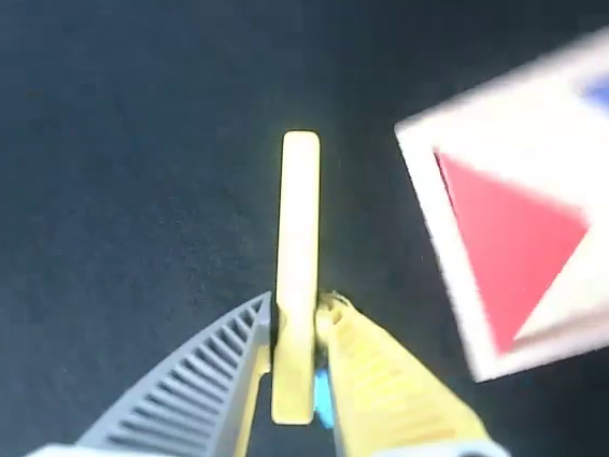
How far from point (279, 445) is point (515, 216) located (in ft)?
0.52

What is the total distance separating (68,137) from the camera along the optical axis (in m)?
0.18

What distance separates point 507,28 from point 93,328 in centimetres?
20.5

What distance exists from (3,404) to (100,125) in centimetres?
15.4

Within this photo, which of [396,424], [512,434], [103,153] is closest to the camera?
[396,424]

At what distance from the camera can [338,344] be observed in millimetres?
110

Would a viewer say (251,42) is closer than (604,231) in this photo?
Yes

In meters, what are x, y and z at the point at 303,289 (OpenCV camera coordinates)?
(0.000, 0.016, 0.127)

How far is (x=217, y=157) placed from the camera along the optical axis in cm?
18.7

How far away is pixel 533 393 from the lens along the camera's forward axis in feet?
0.75

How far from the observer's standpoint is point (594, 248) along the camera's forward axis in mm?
198

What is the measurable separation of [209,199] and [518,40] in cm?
12.5

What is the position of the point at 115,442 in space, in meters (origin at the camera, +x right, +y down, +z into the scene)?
(-0.031, 0.035, 0.080)

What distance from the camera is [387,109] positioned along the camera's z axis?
178mm

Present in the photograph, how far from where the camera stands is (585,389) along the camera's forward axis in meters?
0.23

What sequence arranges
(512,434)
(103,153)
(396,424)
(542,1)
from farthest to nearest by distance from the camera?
(512,434) → (103,153) → (542,1) → (396,424)

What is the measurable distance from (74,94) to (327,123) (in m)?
0.09

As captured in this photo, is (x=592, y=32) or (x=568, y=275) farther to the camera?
(x=568, y=275)

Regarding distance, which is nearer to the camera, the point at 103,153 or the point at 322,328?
the point at 322,328

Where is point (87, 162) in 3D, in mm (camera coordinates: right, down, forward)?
(-83, -25, 189)

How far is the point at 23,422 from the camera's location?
0.24 metres

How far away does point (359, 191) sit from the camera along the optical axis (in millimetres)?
192
